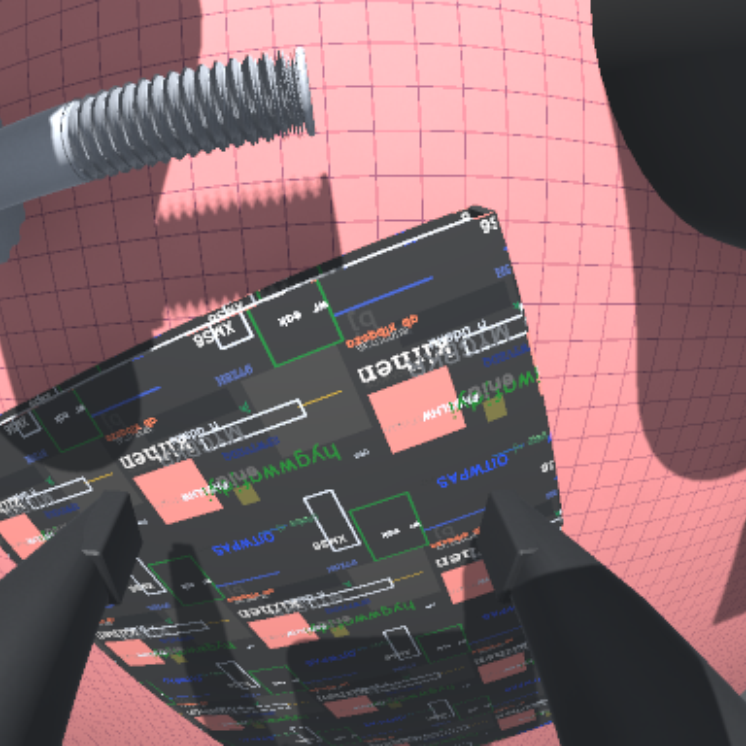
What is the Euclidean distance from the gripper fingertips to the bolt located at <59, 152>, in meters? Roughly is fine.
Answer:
approx. 0.08 m
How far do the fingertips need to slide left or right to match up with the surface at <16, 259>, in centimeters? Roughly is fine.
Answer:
left: 7 cm
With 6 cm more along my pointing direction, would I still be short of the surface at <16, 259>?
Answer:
no
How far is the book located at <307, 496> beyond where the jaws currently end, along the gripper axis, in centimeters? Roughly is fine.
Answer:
approx. 2 cm
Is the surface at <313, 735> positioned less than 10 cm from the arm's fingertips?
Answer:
no
